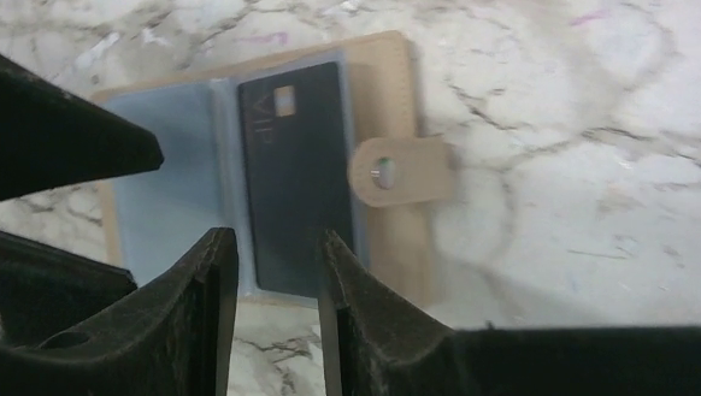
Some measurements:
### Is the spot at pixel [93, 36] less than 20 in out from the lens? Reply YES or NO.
YES

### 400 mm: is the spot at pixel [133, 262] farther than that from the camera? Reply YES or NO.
NO

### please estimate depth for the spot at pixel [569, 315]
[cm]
19.2 cm

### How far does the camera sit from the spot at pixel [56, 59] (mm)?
253 mm

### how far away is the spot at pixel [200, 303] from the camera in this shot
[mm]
91 mm

